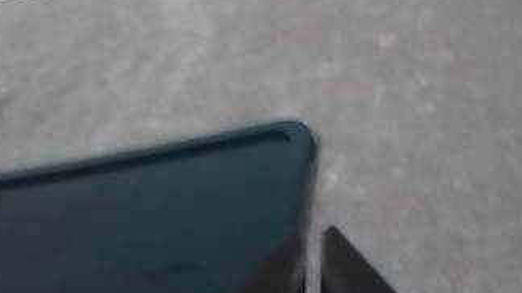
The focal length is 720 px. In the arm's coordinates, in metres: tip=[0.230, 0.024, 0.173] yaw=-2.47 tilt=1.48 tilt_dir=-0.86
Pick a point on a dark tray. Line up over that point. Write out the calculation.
Dark tray: pixel (88, 282)
Going straight down, the gripper lands: below the picture
Error right in the picture ~ -0.164 m
Error up in the picture ~ 0.183 m
Picture right, in the arm's axes = (cos(yaw), sin(yaw)) = (cos(-2.47), sin(-2.47)) = (-0.783, -0.622)
Picture up, in the arm's axes = (-sin(yaw), cos(yaw)) = (0.622, -0.783)
Move = error right * picture right + error up * picture up = -0.164 * (-0.783, -0.622) + 0.183 * (0.622, -0.783) = (0.242, -0.041) m
Goal = tip + move = (0.230, 0.024) + (0.242, -0.041) = (0.472, -0.017) m
Distance to move = sqrt(0.242**2 + (-0.041)**2) = 0.245 m
Lined up before moving (within 0.02 m)? 0.245 >= 0.02, so no
